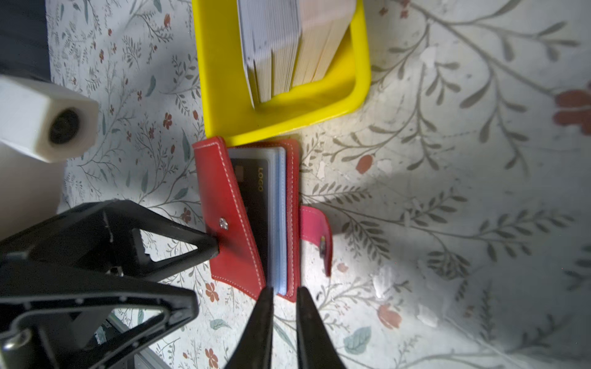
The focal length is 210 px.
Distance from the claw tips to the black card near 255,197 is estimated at 6.5 cm.
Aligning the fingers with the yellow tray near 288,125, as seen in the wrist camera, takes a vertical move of 6.6 cm up.
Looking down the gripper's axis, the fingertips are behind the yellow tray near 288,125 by 3.4 cm.
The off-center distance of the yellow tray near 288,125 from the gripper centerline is 0.3 cm to the right.
